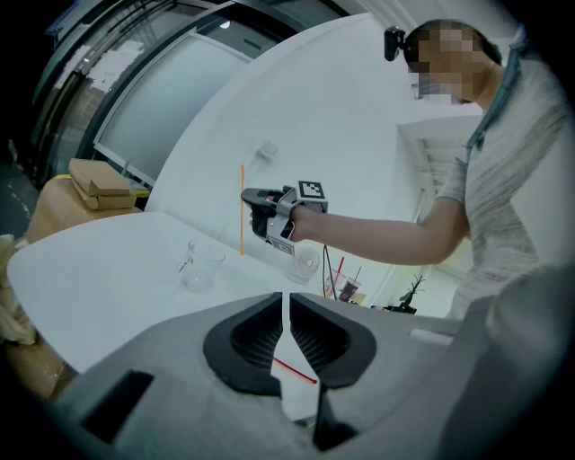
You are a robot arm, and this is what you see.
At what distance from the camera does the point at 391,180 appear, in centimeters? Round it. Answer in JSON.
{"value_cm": 106}
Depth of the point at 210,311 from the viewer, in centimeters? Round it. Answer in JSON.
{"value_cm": 7}
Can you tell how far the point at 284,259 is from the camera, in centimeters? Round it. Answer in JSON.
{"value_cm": 81}
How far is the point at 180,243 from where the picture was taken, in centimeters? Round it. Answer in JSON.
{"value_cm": 38}
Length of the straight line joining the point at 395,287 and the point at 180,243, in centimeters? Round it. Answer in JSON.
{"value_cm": 350}
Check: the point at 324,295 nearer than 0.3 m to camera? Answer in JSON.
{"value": false}
